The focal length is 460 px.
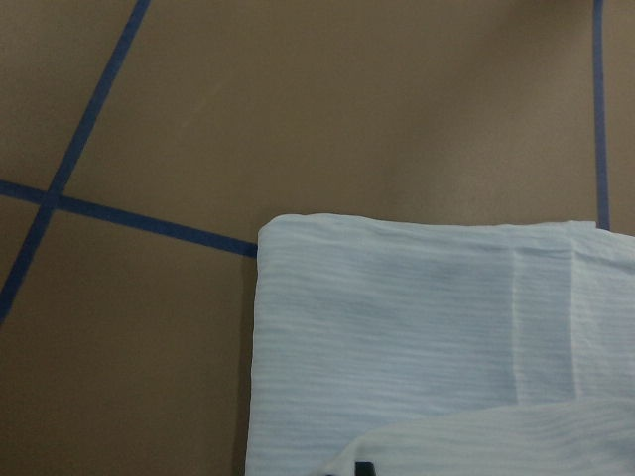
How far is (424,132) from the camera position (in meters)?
0.367

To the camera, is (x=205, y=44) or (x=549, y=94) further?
(x=549, y=94)

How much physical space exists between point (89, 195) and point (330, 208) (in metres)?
0.165

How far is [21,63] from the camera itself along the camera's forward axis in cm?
33.9

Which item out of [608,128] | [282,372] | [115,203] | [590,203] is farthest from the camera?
[608,128]

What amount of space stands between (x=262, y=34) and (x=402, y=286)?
0.771ft

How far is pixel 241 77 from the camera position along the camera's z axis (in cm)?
36.1

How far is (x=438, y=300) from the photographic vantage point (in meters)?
0.308

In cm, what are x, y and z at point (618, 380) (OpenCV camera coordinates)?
(20.2, 9.4, 30.9)

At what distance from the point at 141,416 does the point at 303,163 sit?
199 millimetres

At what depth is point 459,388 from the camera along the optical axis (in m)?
0.292

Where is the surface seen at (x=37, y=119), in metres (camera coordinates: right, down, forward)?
(-0.199, -0.086, 0.325)

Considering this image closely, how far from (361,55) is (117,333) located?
11.17 inches

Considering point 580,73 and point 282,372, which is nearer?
point 282,372

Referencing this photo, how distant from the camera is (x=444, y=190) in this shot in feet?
1.149

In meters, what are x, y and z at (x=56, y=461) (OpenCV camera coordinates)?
(-0.146, 0.123, 0.256)

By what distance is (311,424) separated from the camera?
27.1 cm

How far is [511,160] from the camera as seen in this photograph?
0.369 meters

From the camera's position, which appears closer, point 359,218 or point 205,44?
point 359,218

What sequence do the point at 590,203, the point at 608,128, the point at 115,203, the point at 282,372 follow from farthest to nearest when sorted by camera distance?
the point at 608,128 → the point at 590,203 → the point at 115,203 → the point at 282,372

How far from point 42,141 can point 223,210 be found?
0.135m

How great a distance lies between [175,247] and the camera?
1.004 ft

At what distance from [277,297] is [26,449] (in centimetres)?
16.3
